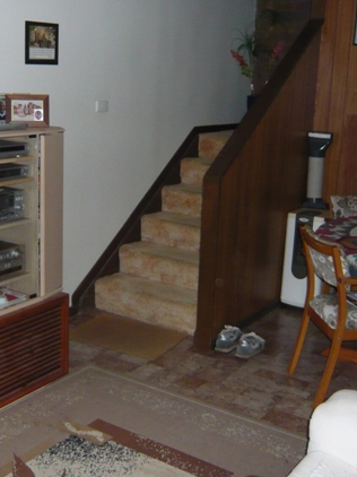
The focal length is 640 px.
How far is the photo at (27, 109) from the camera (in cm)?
330.2
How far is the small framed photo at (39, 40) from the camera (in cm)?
356.5
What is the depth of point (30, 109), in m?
3.287
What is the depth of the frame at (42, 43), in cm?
356.5
